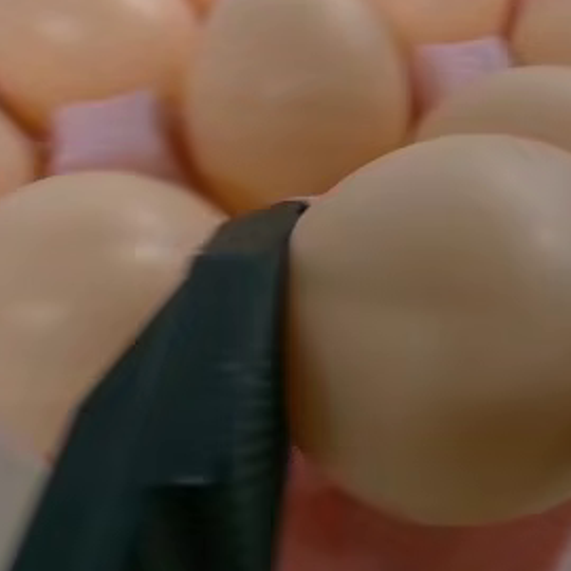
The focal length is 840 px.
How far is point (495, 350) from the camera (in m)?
0.08
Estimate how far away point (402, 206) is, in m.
0.08
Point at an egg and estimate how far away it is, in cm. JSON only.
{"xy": [474, 354], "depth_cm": 7.6}
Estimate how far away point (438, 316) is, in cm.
7.7
